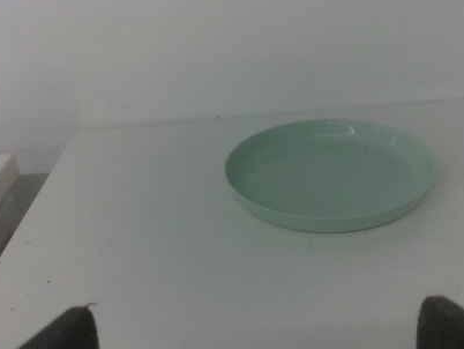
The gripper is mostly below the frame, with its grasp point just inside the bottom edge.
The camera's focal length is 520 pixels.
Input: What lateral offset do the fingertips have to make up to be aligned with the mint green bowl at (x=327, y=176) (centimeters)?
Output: 7.6 centimetres right
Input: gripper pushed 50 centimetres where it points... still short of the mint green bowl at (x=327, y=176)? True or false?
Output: false
